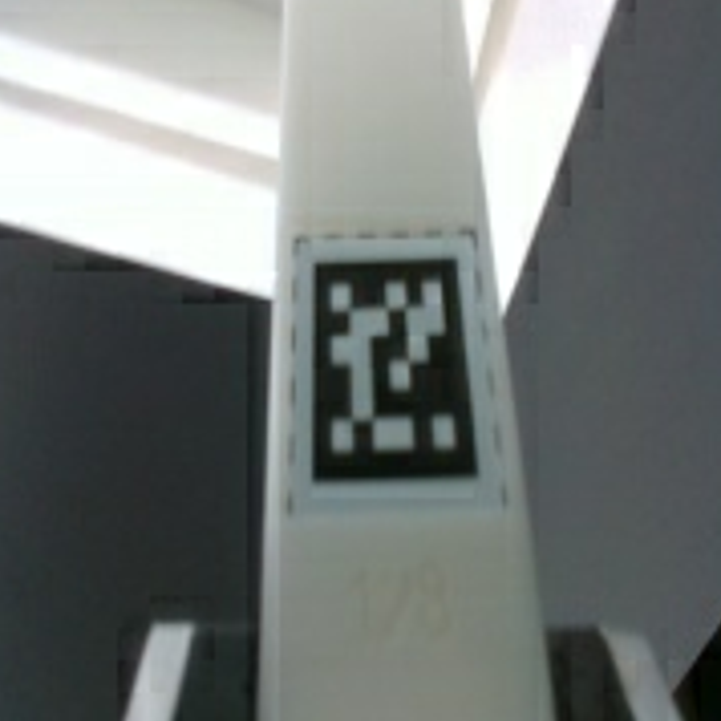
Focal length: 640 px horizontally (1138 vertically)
Measured from the camera, the point at column 127, row 346 is 206 millimeters away.
Going straight from the point at column 362, row 293 to the point at column 2, row 419 covers 187 millimeters.
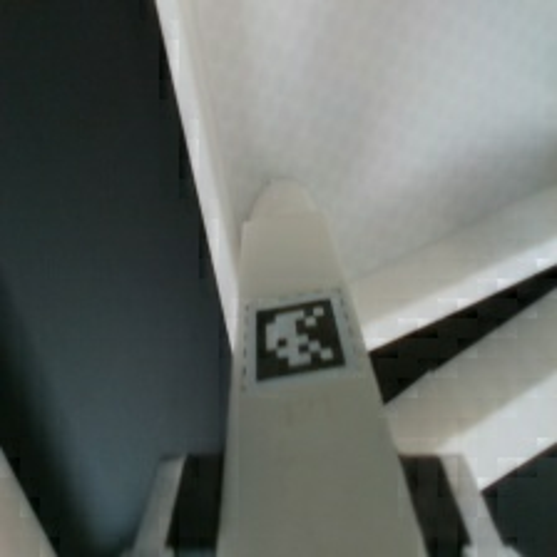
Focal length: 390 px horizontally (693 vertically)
Measured from the camera, the point at column 18, row 366 is 187 millimeters away.
Going straight from the point at column 18, row 366 to the point at column 73, row 371 covers 26 millimeters.
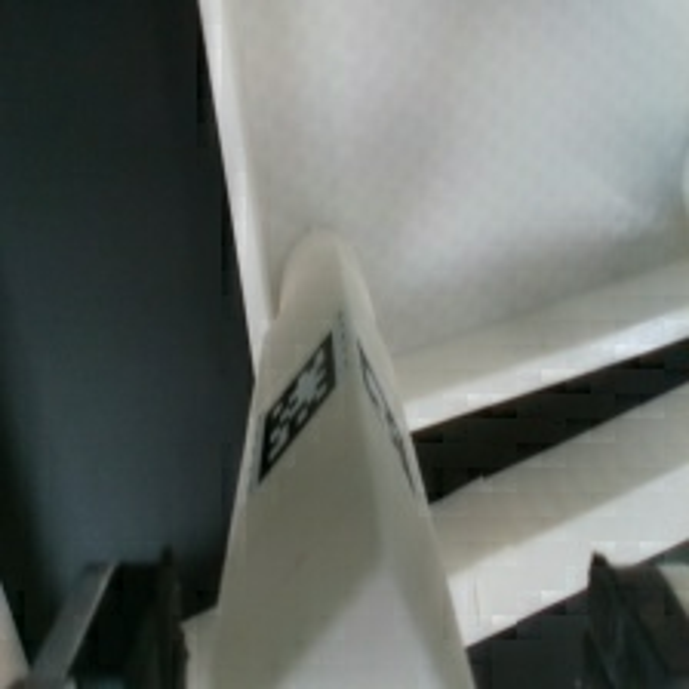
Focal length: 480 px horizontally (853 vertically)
Measured from the camera, the point at column 364, row 133 is 178 millimeters away.
Going straight from the point at column 549, row 453 to the point at column 364, row 133 covers 114 millimeters.
